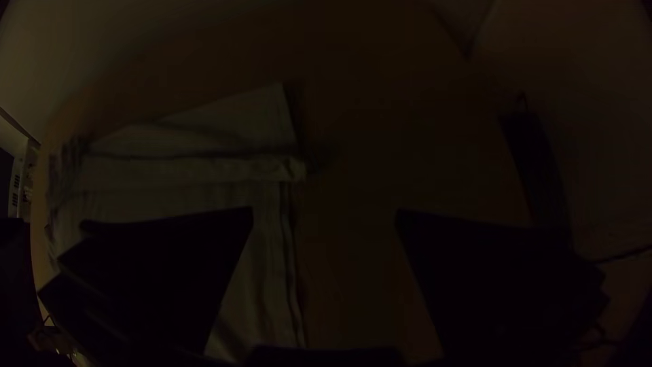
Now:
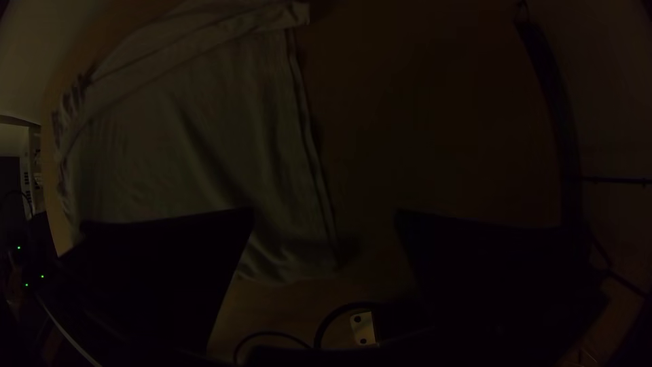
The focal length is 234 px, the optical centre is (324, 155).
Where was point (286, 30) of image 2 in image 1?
[282, 185]
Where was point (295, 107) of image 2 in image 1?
[283, 268]
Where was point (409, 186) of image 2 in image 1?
[382, 341]
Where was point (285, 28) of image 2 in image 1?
[280, 182]
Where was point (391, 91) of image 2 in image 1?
[377, 260]
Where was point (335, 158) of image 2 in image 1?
[317, 317]
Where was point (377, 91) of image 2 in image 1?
[364, 260]
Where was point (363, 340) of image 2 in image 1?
out of view
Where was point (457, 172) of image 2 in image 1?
[431, 327]
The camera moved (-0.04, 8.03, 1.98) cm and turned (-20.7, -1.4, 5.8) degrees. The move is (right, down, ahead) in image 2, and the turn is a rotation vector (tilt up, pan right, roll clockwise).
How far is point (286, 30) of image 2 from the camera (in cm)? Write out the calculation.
Same point in image 1: (282, 185)
Lens distortion: too large to triangulate
Depth by eye ~ 22.5 cm
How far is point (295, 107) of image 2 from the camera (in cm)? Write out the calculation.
Same point in image 1: (283, 268)
Lens distortion: too large to triangulate
Depth by eye ~ 22.1 cm
